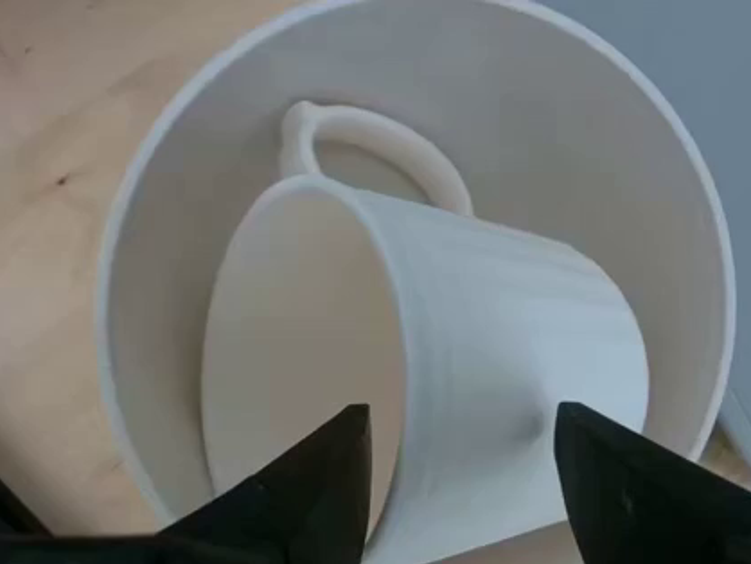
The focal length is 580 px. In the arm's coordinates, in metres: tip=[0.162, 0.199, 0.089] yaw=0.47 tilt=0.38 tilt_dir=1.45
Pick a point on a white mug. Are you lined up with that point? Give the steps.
White mug: at (399, 306)
Where the gripper would land: (471, 430)
Offset right in the picture ≈ -0.014 m
Offset up in the picture ≈ 0.023 m
Picture right, in the arm's axes = (cos(yaw), sin(yaw)) = (cos(0.47), sin(0.47)) = (0.892, 0.453)
Picture up, in the arm's axes = (-sin(yaw), cos(yaw)) = (-0.453, 0.892)
Move = offset right × picture right + offset up × picture up = -0.014 × (0.892, 0.453) + 0.023 × (-0.453, 0.892) = (-0.023, 0.014) m
Target = tip + move = (0.162, 0.199) + (-0.023, 0.014) = (0.139, 0.213) m
Length of the move = √((-0.023)² + 0.014²) = 0.027 m
Lined up (within 0.02 m)? 0.027 ≥ 0.02, so no
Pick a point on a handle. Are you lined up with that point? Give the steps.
Handle: at (344, 124)
Where the gripper would land: (471, 430)
Offset right in the picture ≈ -0.019 m
Offset up in the picture ≈ 0.071 m
Picture right, in the arm's axes = (cos(yaw), sin(yaw)) = (cos(0.47), sin(0.47)) = (0.892, 0.453)
Picture up, in the arm's axes = (-sin(yaw), cos(yaw)) = (-0.453, 0.892)
Move = offset right × picture right + offset up × picture up = -0.019 × (0.892, 0.453) + 0.071 × (-0.453, 0.892) = (-0.049, 0.055) m
Target = tip + move = (0.162, 0.199) + (-0.049, 0.055) = (0.113, 0.254) m
Length of the move = √((-0.049)² + 0.055²) = 0.074 m
Lined up (within 0.02 m)? 0.074 ≥ 0.02, so no
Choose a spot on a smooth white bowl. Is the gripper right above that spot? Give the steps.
Smooth white bowl: at (554, 126)
Where the gripper would land: (471, 430)
Offset right in the picture ≈ 0.038 m
Offset up in the picture ≈ 0.072 m
Picture right, in the arm's axes = (cos(yaw), sin(yaw)) = (cos(0.47), sin(0.47)) = (0.892, 0.453)
Picture up, in the arm's axes = (-sin(yaw), cos(yaw)) = (-0.453, 0.892)
Move = offset right × picture right + offset up × picture up = 0.038 × (0.892, 0.453) + 0.072 × (-0.453, 0.892) = (0.001, 0.081) m
Target = tip + move = (0.162, 0.199) + (0.001, 0.081) = (0.163, 0.280) m
Length of the move = √(0.001² + 0.081²) = 0.081 m
Lined up (within 0.02 m)? 0.081 ≥ 0.02, so no
